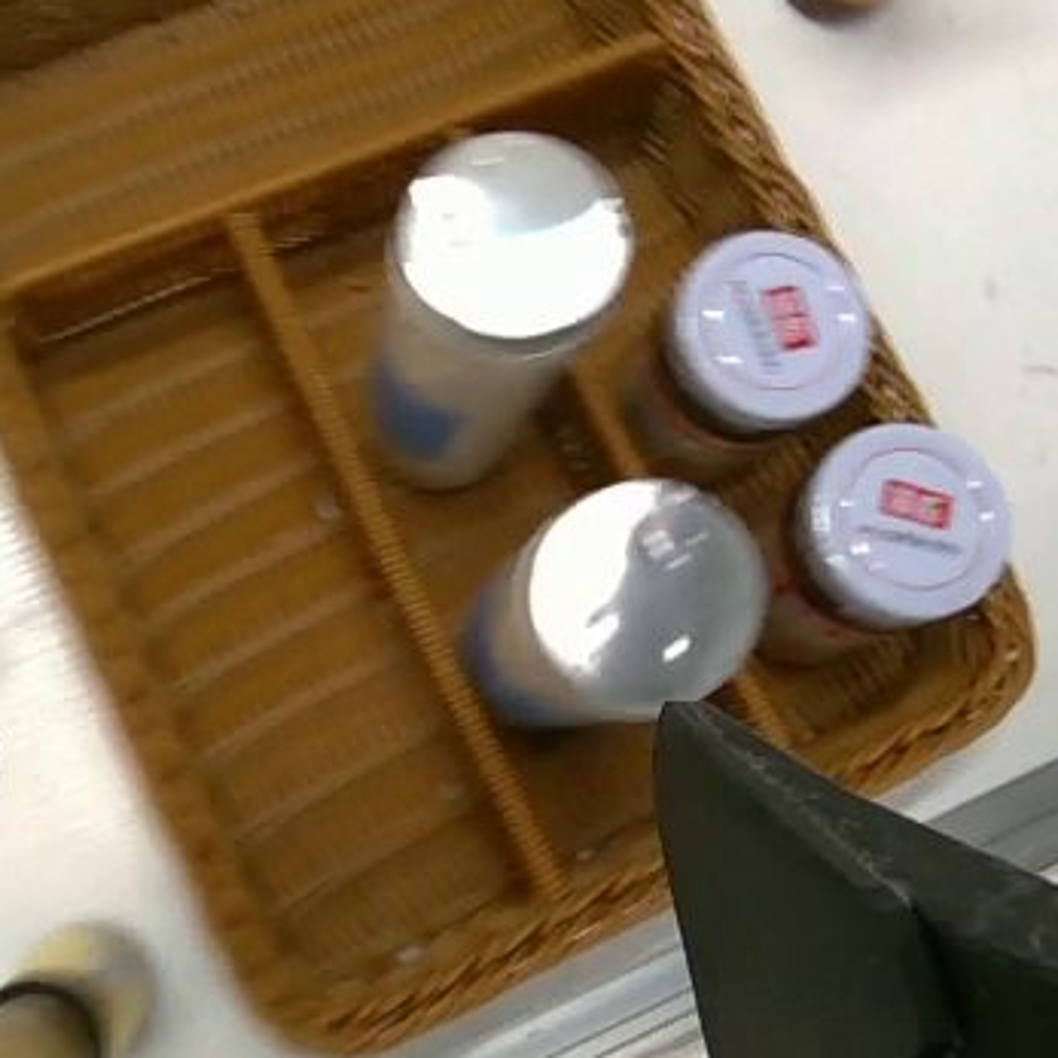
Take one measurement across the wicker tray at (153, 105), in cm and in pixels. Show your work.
Physical size: about 29.1 cm
Edges: (47, 551), (813, 211)
Apparent size = sqrt((813 - 47)^2 + (551 - 211)^2) = 838 px
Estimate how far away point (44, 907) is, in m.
0.420
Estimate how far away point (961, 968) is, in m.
0.072
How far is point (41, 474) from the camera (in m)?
0.386
